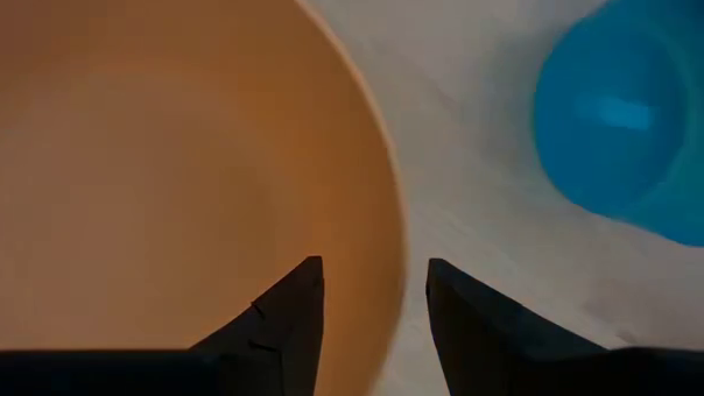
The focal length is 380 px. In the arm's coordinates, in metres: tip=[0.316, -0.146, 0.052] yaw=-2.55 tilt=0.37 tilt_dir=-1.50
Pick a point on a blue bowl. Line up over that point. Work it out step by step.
Blue bowl: pixel (619, 92)
Going straight down, the gripper lands at: (340, 252)
Error right in the image ≈ 0.145 m
Error up in the image ≈ 0.074 m
Image right, in the arm's axes = (cos(yaw), sin(yaw)) = (cos(-2.55), sin(-2.55)) = (-0.830, -0.558)
Image up, in the arm's axes = (-sin(yaw), cos(yaw)) = (0.558, -0.830)
Move = error right · image right + error up · image up = 0.145 · (-0.830, -0.558) + 0.074 · (0.558, -0.830) = (-0.079, -0.142) m
Goal = tip + move = (0.316, -0.146) + (-0.079, -0.142) = (0.237, -0.288) m
Distance to move = √((-0.079)² + (-0.142)²) = 0.162 m
Lined up before the move (within 0.02 m)? 0.162 ≥ 0.02, so no
